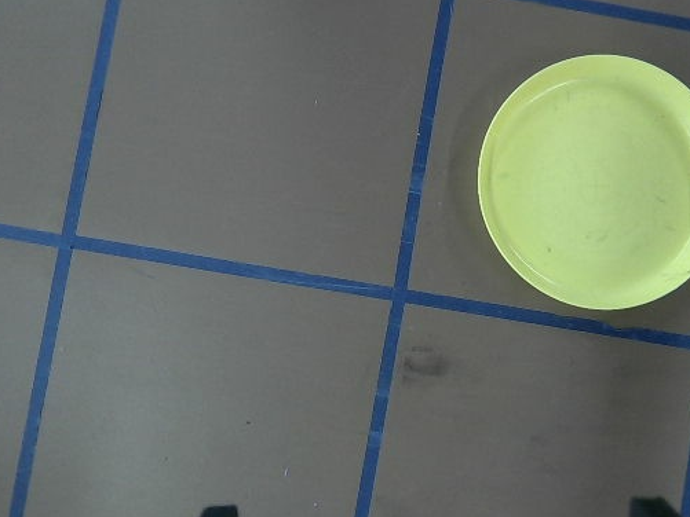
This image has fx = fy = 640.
From the camera, how far is the point at x=181, y=301?
18.5 inches

From the camera, how far is the point at x=683, y=315?
18.1 inches

From the camera, how far is the point at x=172, y=340?
18.4 inches

From the camera, how far is the point at x=179, y=431?
18.3 inches

From the camera, how far is the point at x=42, y=43?
19.1 inches

From the camera, how far is the point at x=219, y=72?
18.9 inches

